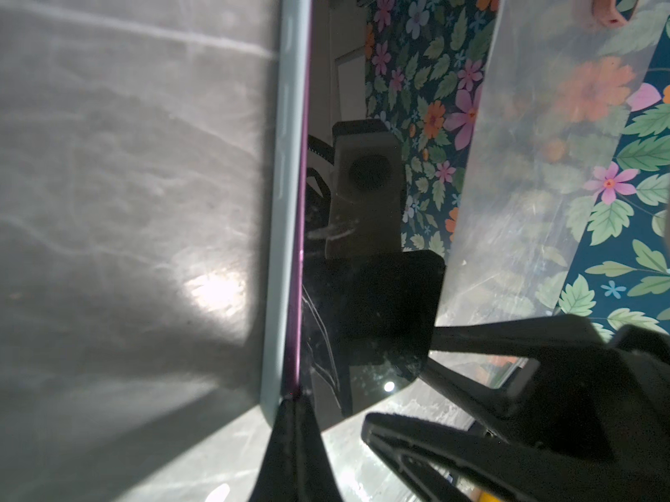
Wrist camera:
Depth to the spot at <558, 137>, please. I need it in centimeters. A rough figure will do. I'd say 25 centimeters.
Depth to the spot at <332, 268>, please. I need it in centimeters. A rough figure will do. I'd say 9 centimeters.
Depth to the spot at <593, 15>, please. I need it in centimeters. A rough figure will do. I'd say 22 centimeters.
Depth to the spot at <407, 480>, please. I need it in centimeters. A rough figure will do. I'd say 11 centimeters.
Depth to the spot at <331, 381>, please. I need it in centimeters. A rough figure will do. I'd say 10 centimeters.
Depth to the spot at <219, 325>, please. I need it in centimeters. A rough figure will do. I'd say 8 centimeters.
